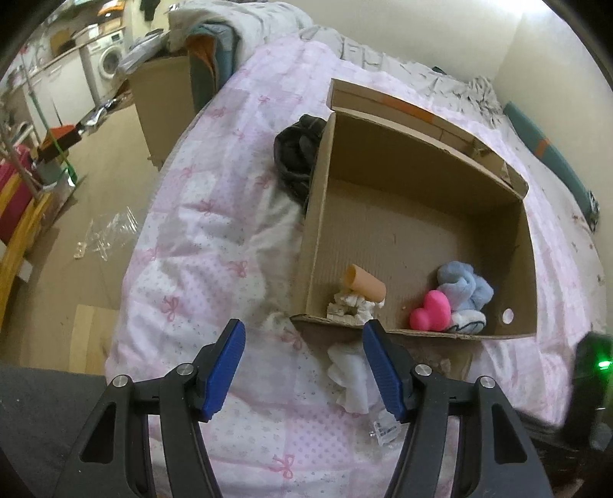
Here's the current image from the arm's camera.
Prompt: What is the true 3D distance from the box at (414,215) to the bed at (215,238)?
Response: 254 mm

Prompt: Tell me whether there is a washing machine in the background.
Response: Yes, a white front-loading washing machine is visible at the upper left.

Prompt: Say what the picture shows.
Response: The picture shows blue-padded grippers in front of an open cardboard box holding a few small soft-looking items, on a surface covered with a pale pink sheet.

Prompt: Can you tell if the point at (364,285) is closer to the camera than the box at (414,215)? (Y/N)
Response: Y

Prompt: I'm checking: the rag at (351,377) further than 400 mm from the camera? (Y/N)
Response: N

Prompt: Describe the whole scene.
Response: An open cardboard box sits on a bed or similar surface covered with a pale pink patterned sheet, with a few small items inside it and others lying around it. Dark gripper jaws with blue pads reach in from the bottom of the view. To the left is a cluttered floor, with a white washing machine farther back.

